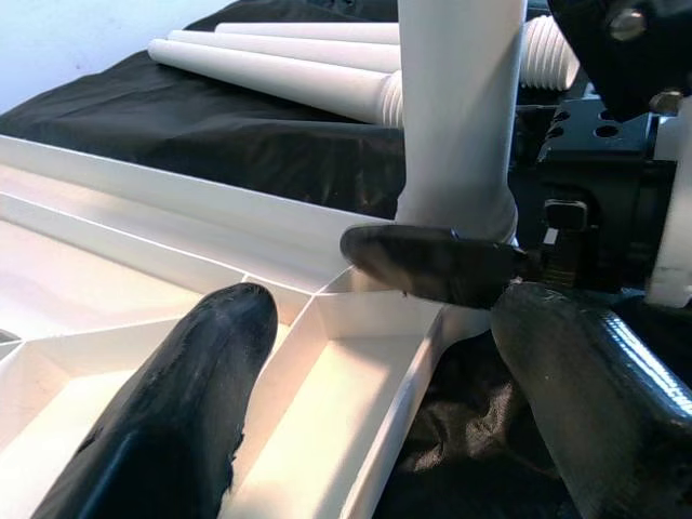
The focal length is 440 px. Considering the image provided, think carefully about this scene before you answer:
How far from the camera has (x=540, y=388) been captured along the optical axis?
0.084 meters

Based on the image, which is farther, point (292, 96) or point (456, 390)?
point (292, 96)

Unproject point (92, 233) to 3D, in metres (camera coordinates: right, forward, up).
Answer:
(-0.138, 0.234, 0.013)

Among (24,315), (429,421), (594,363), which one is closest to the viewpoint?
(594,363)

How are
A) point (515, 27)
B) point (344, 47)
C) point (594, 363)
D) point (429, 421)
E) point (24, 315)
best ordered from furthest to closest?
point (344, 47), point (24, 315), point (429, 421), point (515, 27), point (594, 363)

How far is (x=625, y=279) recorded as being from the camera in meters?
0.134

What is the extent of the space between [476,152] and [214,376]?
11.3cm

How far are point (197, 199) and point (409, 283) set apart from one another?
144 mm

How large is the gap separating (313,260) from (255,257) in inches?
1.28

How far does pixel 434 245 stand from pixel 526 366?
65mm

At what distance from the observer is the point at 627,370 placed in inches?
2.49

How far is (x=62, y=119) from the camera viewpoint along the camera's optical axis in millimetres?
395

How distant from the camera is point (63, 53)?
56.8 cm

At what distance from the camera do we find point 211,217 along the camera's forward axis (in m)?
0.248

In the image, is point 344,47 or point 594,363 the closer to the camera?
point 594,363

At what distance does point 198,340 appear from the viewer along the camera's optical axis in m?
0.071

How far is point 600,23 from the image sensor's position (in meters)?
0.093

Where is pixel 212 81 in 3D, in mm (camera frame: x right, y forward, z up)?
(-131, 415, 166)

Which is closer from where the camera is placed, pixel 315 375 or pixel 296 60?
pixel 315 375

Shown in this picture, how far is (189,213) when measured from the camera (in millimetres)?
255

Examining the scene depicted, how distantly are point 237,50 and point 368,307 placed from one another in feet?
1.045

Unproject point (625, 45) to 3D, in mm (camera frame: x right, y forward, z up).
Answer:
(59, 95, 46)

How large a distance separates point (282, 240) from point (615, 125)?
0.501 ft
